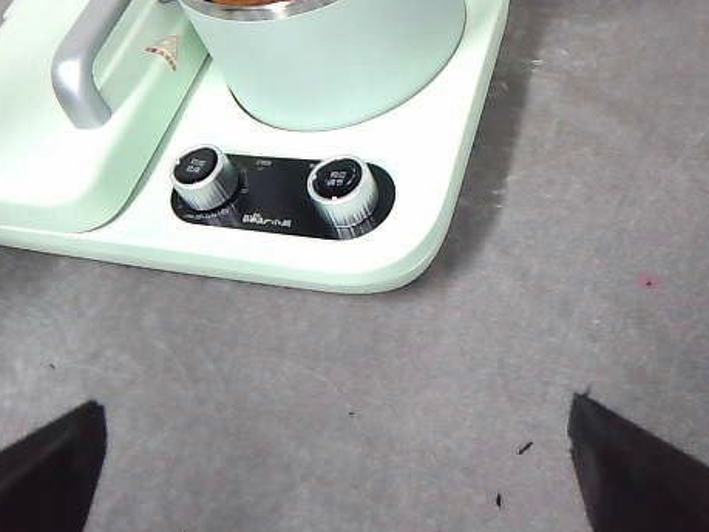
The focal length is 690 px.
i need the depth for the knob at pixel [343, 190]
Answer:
Around 34.7 centimetres.
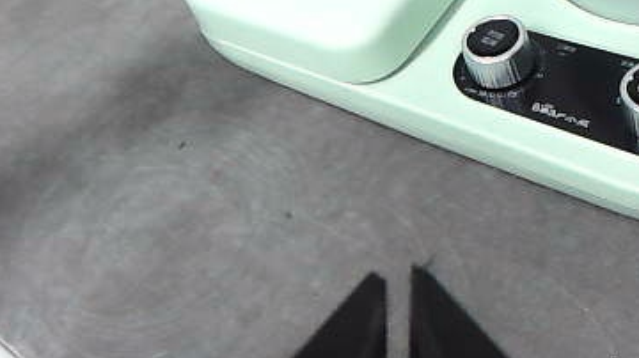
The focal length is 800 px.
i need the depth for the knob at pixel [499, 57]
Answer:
Around 38.4 centimetres.
